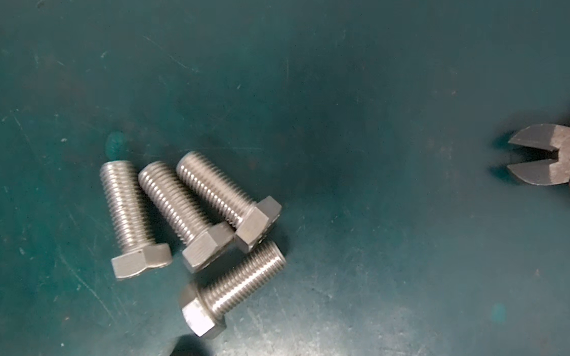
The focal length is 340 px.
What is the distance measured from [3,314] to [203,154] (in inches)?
4.95

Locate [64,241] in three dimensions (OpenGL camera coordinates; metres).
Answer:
(-0.110, -0.031, -0.180)

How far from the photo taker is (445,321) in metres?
0.171

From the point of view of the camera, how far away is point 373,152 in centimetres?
17.6

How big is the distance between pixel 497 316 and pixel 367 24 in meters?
0.160

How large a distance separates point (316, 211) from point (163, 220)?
7.7 centimetres

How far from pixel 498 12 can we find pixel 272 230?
15.8 centimetres

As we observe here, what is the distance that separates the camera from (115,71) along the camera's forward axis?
0.182 metres

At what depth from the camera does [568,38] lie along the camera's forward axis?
174mm

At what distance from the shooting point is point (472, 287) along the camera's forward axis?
17.1 cm

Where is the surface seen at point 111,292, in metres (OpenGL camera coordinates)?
(-0.088, -0.055, -0.179)

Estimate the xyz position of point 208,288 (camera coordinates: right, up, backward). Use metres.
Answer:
(-0.035, -0.050, -0.163)

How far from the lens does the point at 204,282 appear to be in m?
0.176

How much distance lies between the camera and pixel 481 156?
0.173 metres

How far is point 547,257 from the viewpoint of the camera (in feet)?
0.558

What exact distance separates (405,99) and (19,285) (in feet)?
0.706

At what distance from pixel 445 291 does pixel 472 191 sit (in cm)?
5.1

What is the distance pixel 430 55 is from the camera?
17.6 centimetres
